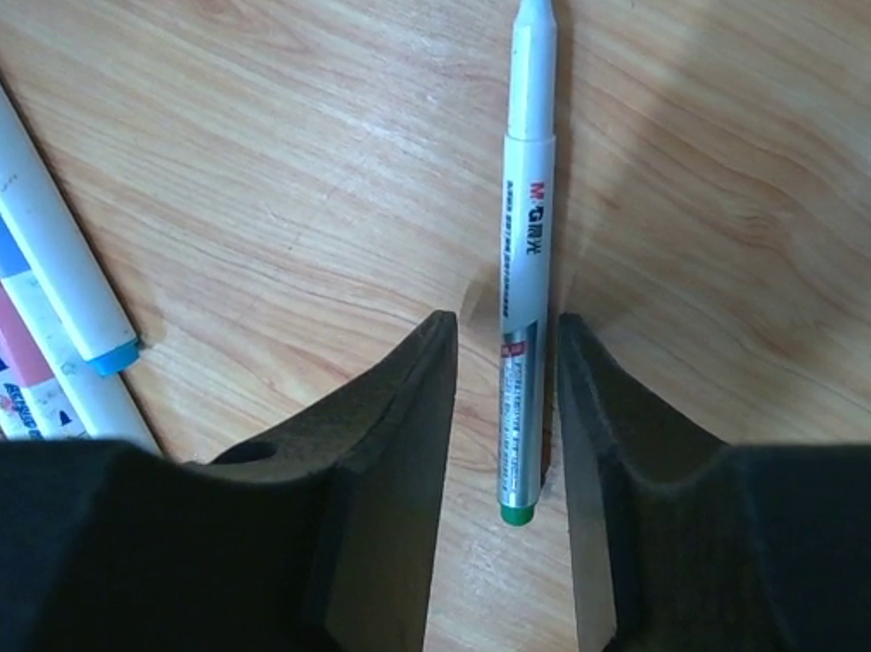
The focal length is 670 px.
Quick sanity check: is the small blue pen cap at (121,358) closer than 7 centimetres to the end effector tips?
No.
How far would the fingers have to move in a straight line to touch the green cap at (515,515)? No need to be exact.
5 centimetres.
